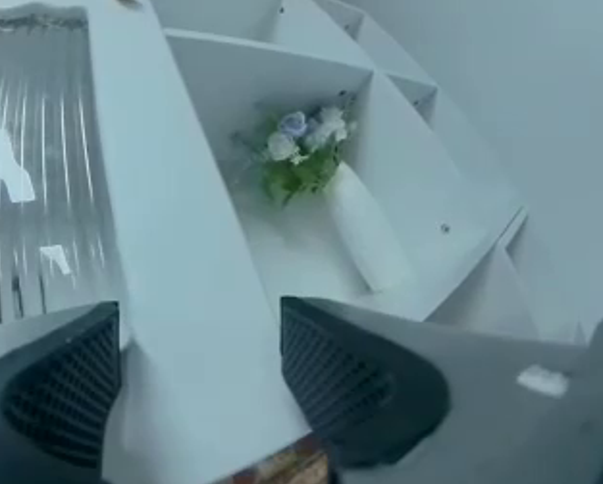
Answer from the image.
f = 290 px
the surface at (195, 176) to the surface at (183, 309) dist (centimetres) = 5.2
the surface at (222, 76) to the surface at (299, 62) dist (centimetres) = 11.5
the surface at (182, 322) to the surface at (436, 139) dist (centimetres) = 47.3
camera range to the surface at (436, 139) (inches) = 17.8
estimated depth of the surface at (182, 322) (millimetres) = 98
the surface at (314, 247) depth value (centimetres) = 53.2
